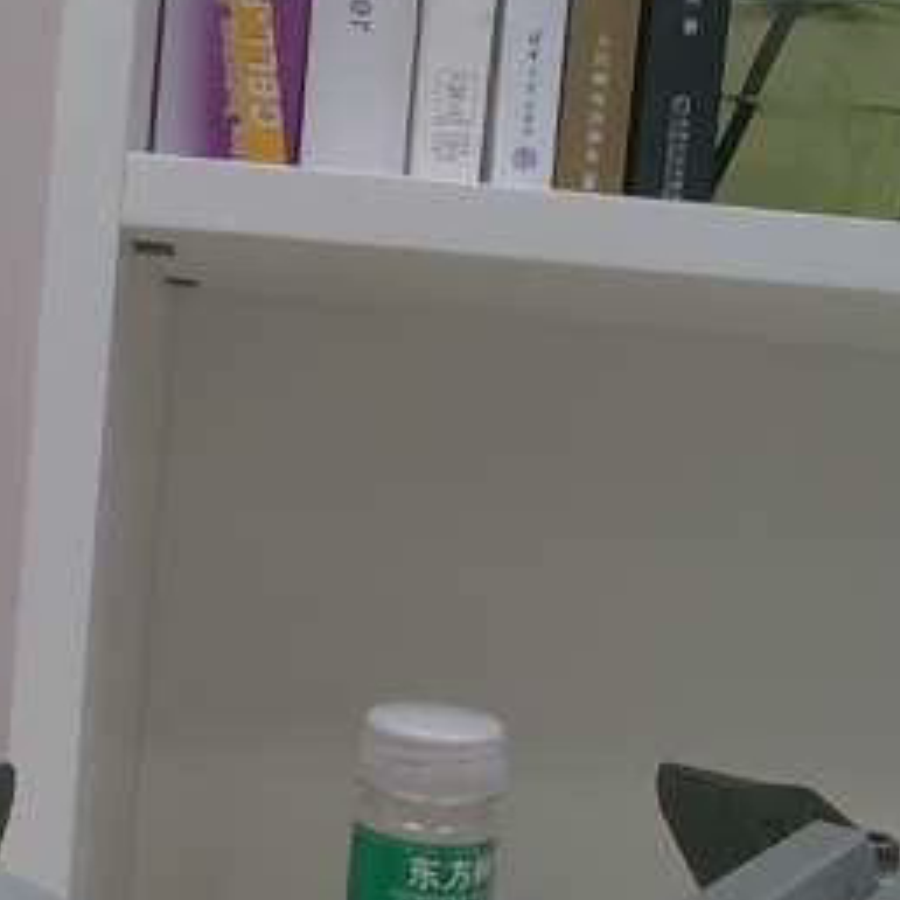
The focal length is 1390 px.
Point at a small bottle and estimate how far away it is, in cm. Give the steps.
Pixel: (421, 810)
Opposite edges: (358, 803), (493, 818)
Apparent size = sqrt((493 - 358)**2 + (818 - 803)**2) = 136 px
True size ~ 3.6 cm
Distance = focal length * true size / apparent size = 1390 * 3.6 / 136 = 36.8 cm
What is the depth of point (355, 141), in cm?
39.5
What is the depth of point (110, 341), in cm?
34.1
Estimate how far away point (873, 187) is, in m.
0.455
